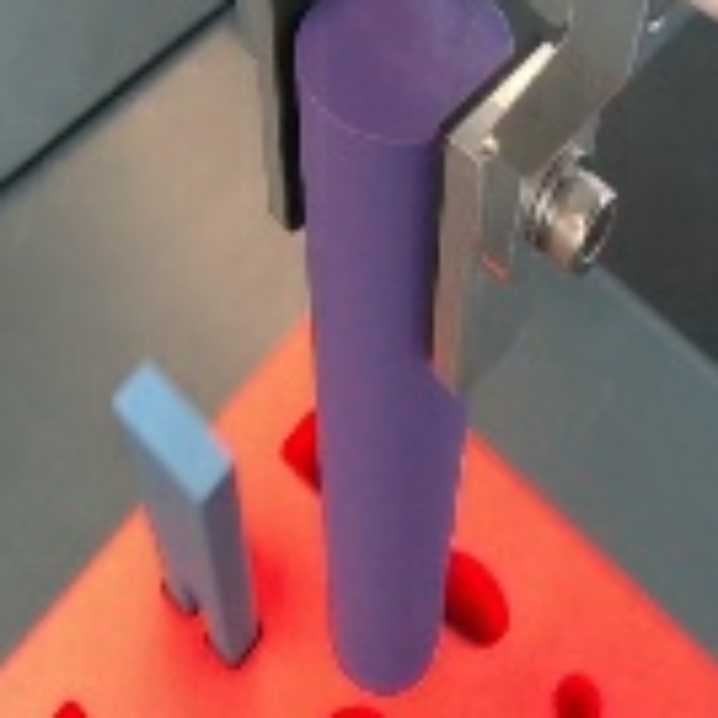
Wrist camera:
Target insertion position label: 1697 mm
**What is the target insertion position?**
1697 mm

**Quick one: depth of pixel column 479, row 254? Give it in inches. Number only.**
4.9

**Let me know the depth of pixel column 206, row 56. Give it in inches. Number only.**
21.8

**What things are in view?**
purple cylinder, blue peg, red board, metal gripper

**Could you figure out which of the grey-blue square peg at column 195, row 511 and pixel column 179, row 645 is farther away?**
pixel column 179, row 645

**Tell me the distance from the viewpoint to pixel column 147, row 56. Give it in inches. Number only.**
21.3

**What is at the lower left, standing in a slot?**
a blue rectangular peg

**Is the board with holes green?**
No, the board with holes is red.

